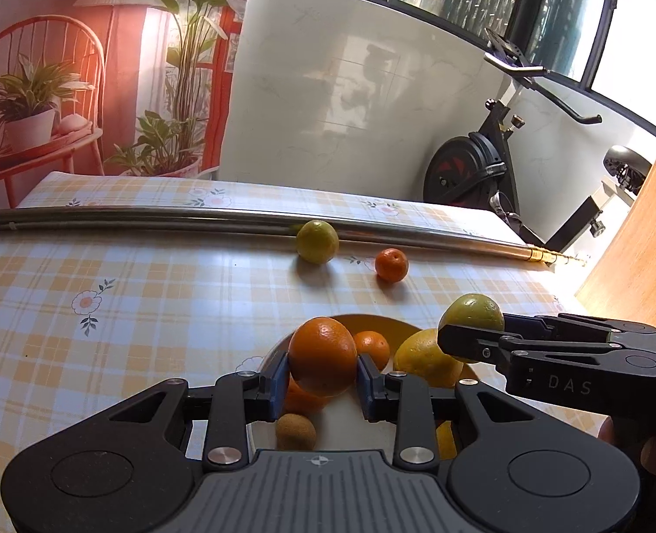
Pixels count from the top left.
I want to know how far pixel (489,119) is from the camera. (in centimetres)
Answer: Roughly 112.8 centimetres.
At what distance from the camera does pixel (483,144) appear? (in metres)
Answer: 1.157 metres from the camera.
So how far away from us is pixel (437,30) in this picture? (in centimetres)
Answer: Roughly 115.2 centimetres from the viewpoint.
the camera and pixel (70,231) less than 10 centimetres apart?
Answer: Nope.
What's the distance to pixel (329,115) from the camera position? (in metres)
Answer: Depth: 1.365 metres.
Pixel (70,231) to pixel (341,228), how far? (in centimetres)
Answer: It comes to 33.9 centimetres.
